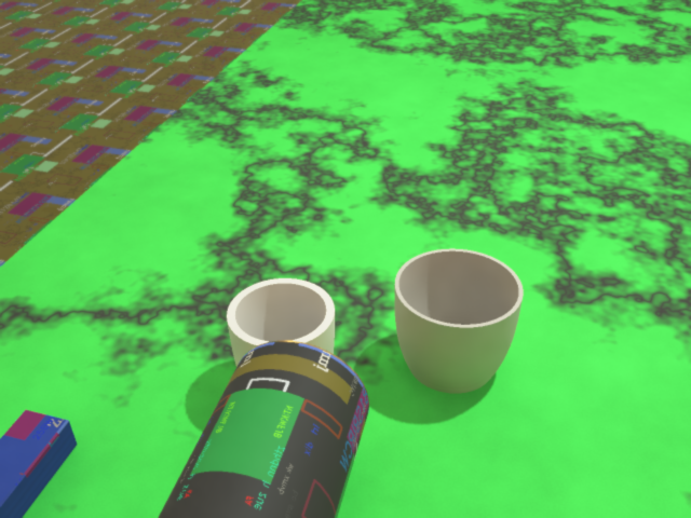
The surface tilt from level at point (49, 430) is 0°.
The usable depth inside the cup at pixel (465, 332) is 4.7 cm.
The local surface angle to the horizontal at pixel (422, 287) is 85°.
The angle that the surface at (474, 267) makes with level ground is 89°.
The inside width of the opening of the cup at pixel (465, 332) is 6.2 cm.
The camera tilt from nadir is 54°.
